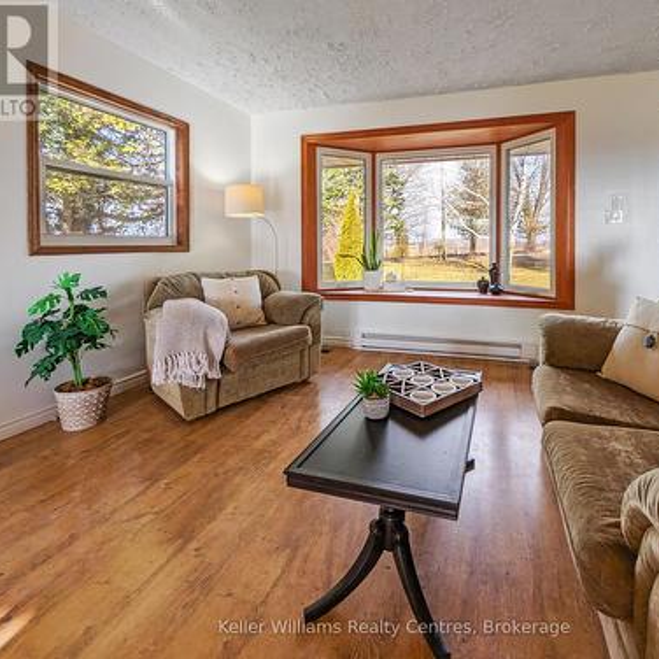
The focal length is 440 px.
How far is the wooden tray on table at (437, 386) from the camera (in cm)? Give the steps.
Edge pixels: (389, 392), (482, 384)
Actual span ≈ 34.4 cm
Span in pixels = √((482 - 389)² + (392 - 384)²) = 93 px
Depth = focal length × actual span / span in pixels = 440 × 34.4 / 93 = 162.8 cm
